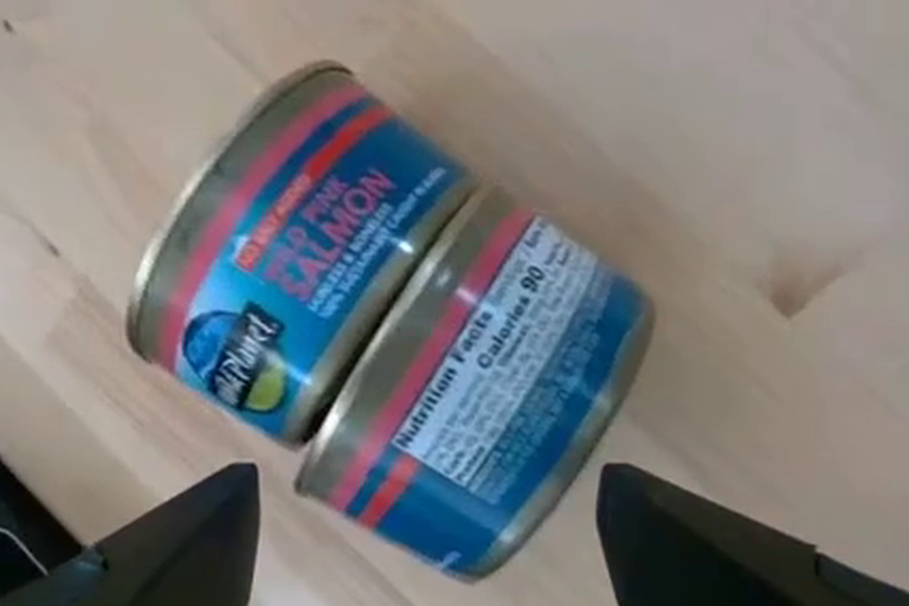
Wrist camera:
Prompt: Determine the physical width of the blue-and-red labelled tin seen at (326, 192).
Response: 1.7 inches

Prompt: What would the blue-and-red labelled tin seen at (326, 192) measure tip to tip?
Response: 2.9 inches

